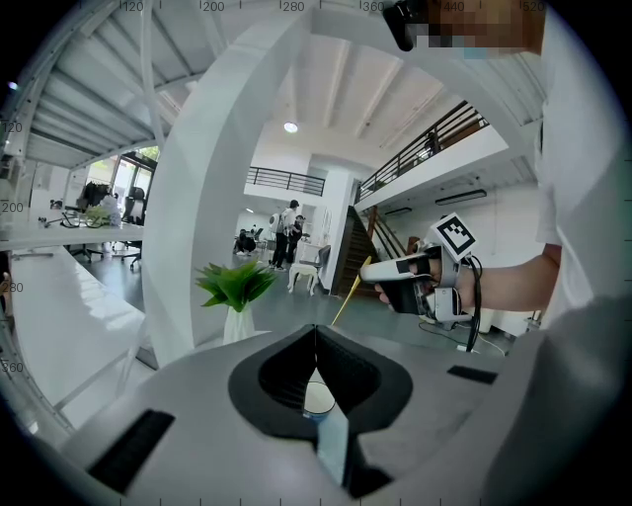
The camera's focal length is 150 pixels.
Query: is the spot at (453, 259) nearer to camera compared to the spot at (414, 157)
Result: Yes.
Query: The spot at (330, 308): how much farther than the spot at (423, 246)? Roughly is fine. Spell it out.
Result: One hundred seventy-three centimetres.
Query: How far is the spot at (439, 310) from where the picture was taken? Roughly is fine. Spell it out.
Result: Seventeen centimetres.
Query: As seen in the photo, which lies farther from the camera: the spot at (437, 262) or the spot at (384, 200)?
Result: The spot at (384, 200).
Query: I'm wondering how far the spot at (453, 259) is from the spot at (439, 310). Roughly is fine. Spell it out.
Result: Seven centimetres.
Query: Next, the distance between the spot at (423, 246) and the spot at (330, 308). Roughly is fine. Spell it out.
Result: One hundred eighty-nine centimetres.
